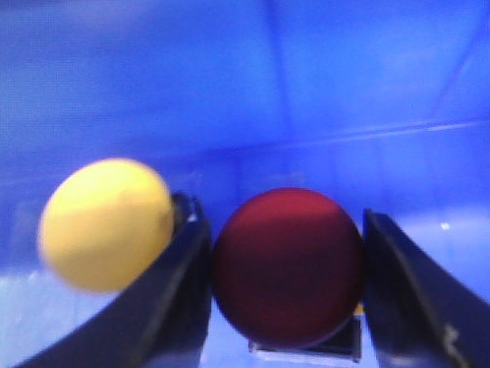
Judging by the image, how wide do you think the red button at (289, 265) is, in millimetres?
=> 34 mm
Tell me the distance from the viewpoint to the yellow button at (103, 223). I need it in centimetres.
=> 13.5 cm
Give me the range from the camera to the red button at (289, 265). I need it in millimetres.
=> 107 mm
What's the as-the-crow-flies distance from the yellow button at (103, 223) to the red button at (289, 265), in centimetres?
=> 5.9 cm
